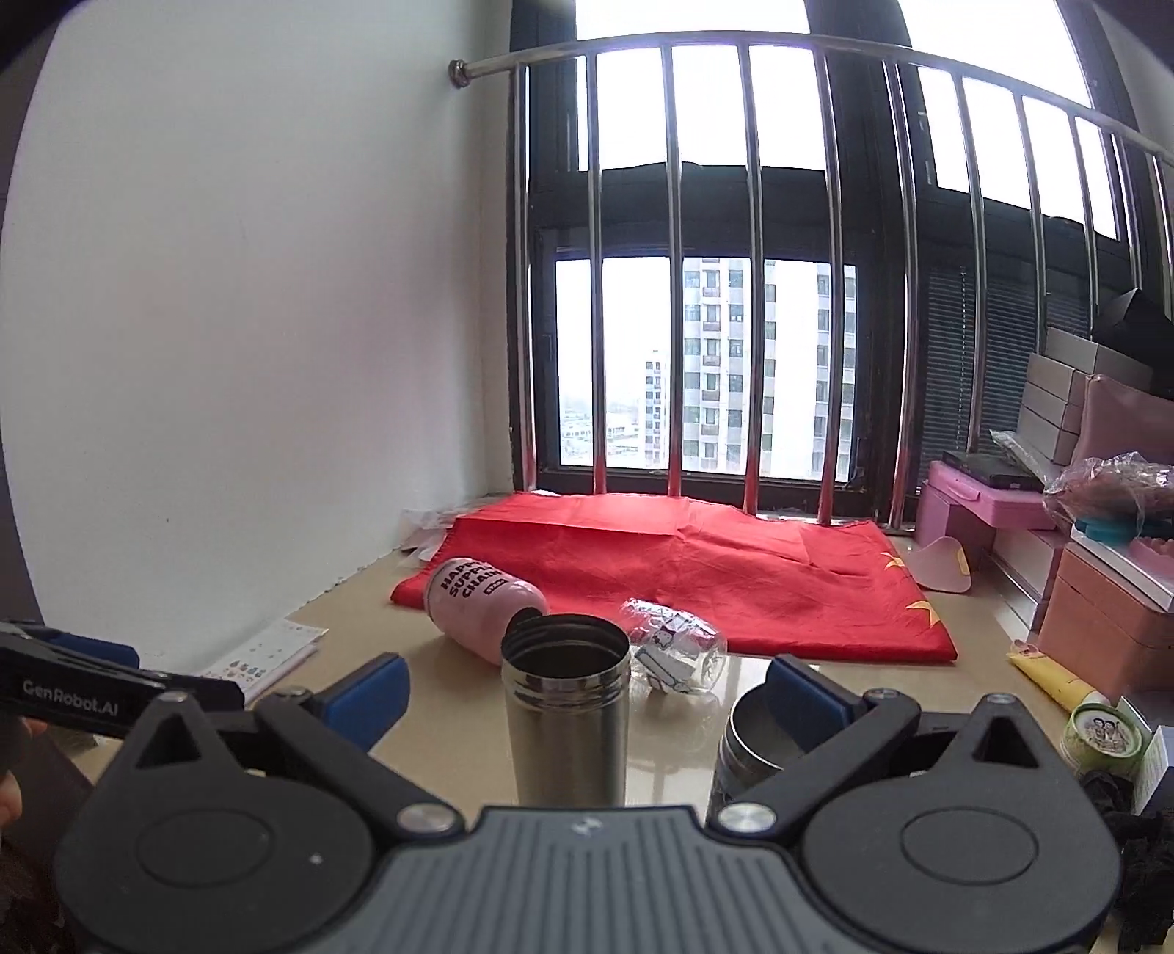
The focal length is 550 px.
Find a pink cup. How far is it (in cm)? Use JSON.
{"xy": [475, 601], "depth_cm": 47.8}
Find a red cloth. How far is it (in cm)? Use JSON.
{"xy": [797, 588], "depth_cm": 62.1}
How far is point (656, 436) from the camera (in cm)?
95.2
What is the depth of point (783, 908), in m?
0.041
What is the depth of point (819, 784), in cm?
6.3
